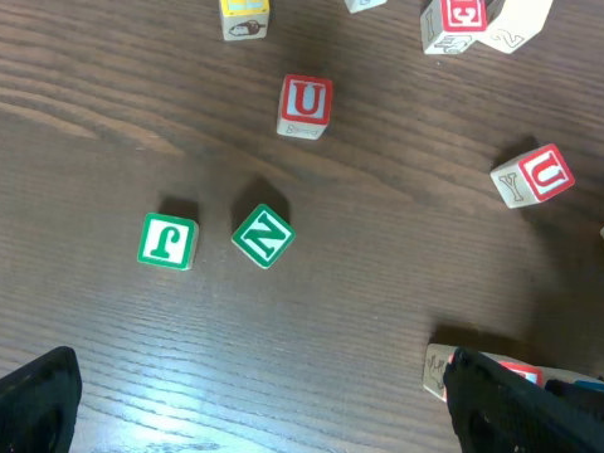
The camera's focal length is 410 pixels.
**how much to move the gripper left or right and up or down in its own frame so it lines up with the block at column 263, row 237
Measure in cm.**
right: 0.3 centimetres, down: 4.1 centimetres

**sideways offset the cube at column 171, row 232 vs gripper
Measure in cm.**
left: 5.1 centimetres

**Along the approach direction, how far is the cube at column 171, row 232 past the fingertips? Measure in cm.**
approximately 14.6 centimetres

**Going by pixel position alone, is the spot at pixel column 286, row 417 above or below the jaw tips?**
below

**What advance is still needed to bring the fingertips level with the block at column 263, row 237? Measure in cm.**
approximately 14.8 centimetres

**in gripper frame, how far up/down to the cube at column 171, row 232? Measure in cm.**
down: 3.7 centimetres

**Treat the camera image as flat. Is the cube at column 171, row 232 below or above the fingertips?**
above

